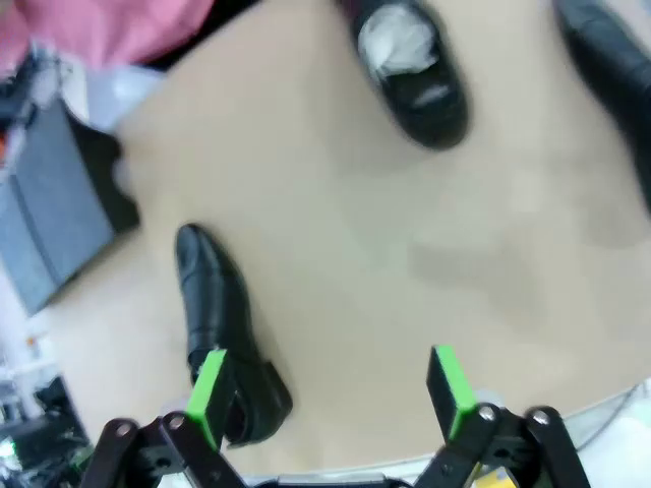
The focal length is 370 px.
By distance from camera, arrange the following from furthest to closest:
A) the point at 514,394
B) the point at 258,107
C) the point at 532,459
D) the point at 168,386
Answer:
the point at 168,386 > the point at 258,107 > the point at 514,394 > the point at 532,459

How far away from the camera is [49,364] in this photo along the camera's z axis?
7.100ft

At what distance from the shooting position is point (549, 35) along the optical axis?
0.284 meters

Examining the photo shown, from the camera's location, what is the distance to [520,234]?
1.062ft

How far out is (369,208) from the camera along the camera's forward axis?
379 millimetres

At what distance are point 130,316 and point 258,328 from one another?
256 millimetres

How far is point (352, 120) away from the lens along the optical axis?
0.376 meters

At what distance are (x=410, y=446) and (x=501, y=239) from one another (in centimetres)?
25.7

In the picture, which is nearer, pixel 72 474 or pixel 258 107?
pixel 258 107

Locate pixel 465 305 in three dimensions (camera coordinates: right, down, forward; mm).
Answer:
(141, 55, 350)

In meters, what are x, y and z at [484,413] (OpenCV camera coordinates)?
(0.045, 0.045, 0.090)

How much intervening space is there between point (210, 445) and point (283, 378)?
0.373 meters

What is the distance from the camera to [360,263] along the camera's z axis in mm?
388

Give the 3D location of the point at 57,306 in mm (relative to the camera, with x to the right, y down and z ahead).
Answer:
(-584, 121, 650)

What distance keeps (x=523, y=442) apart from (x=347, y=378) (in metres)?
0.339

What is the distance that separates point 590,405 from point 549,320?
117 mm

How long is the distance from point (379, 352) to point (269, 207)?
20.6 centimetres

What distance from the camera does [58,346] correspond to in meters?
0.672

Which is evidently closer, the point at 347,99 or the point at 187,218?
the point at 347,99

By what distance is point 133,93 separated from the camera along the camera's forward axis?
1.723m

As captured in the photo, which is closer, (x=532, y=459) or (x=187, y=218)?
(x=532, y=459)

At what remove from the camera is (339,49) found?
37.3 centimetres

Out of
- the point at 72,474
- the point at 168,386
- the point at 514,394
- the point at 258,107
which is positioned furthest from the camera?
the point at 72,474
